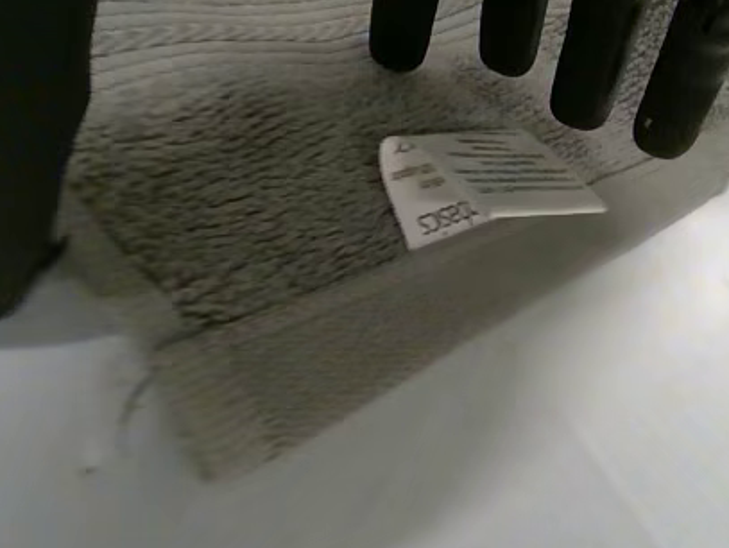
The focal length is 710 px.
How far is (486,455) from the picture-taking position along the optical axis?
115mm

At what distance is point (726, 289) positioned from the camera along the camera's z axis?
0.18 metres

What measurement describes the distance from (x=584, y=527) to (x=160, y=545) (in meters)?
0.07

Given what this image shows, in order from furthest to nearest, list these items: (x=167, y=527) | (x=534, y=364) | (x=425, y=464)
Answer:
(x=534, y=364)
(x=425, y=464)
(x=167, y=527)

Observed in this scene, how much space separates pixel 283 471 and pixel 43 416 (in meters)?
0.03

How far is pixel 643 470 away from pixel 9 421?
103 mm

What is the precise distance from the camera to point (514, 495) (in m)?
0.11

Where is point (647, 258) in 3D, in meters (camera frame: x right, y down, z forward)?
(0.072, -0.004, 0.177)

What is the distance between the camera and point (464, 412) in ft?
0.39

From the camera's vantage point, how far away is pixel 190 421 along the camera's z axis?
9.8 centimetres

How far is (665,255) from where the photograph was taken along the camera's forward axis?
0.18 meters

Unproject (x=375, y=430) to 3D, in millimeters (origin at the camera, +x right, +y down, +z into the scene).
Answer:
(2, 24, 110)

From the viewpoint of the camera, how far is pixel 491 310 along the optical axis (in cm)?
13.7

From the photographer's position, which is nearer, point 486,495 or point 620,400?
point 486,495

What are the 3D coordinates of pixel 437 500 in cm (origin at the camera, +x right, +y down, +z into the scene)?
(1.1, 3.4, 10.6)

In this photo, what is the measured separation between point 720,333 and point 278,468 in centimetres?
12.0

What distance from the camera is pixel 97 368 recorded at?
0.326 feet

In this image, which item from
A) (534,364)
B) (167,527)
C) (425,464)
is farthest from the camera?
(534,364)

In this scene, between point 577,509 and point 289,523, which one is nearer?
point 289,523

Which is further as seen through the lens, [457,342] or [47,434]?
[457,342]

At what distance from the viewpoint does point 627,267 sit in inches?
6.68

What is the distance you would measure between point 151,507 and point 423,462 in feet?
0.13
